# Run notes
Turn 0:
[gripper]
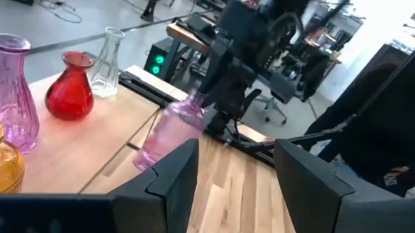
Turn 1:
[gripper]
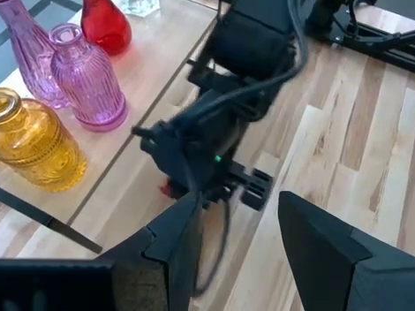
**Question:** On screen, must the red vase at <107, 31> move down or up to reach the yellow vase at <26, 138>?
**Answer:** Down.

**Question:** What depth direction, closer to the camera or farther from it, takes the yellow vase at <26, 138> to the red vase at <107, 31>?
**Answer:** Farther.

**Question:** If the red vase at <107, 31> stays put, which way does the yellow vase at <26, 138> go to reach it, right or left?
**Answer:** Right.

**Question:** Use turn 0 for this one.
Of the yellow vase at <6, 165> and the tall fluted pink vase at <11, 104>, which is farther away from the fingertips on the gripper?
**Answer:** The tall fluted pink vase.

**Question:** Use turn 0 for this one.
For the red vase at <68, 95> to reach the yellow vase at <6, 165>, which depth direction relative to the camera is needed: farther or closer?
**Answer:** Closer.

